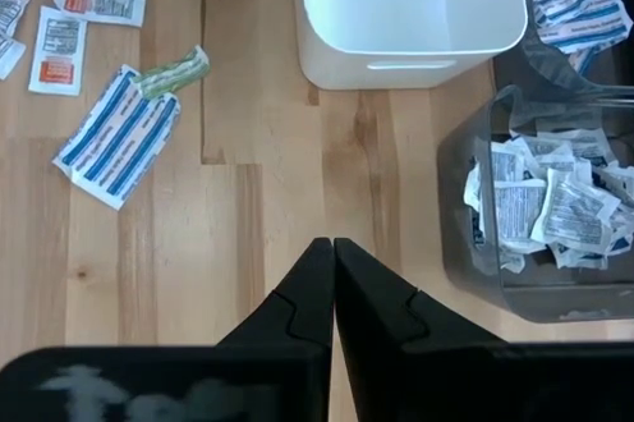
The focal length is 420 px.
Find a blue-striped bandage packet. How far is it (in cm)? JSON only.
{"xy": [601, 27], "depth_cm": 32.7}
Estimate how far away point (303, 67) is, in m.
0.312
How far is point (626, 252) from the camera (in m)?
0.326
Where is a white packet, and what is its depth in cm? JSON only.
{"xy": [55, 78], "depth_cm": 29.0}
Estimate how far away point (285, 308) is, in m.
0.067
